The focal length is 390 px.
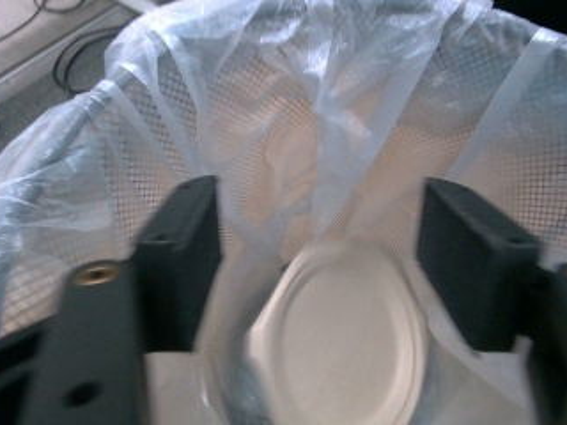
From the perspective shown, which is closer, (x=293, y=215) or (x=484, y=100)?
(x=484, y=100)

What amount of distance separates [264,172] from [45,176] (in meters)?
0.126

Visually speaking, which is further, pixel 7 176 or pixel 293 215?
pixel 293 215

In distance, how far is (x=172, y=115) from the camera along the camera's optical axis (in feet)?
0.535

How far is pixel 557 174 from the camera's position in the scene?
170mm

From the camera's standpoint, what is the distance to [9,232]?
0.363 feet

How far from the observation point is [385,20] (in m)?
0.167

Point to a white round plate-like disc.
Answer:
(346,342)

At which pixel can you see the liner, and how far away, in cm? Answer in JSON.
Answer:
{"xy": [543, 133], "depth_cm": 16.6}

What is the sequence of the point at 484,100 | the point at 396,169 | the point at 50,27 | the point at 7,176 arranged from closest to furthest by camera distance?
the point at 7,176 → the point at 484,100 → the point at 396,169 → the point at 50,27

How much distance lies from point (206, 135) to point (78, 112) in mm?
60

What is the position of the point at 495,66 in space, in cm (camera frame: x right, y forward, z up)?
(9.3, 16.5, 6.4)

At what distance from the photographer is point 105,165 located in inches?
5.59

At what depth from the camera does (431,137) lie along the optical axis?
203mm

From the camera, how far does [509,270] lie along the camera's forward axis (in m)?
0.074

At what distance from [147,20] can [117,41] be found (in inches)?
0.58

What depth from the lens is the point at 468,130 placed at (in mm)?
189

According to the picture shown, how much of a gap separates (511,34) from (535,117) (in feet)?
0.122

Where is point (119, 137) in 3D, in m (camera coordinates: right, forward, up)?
(-0.061, 0.146, 0.028)
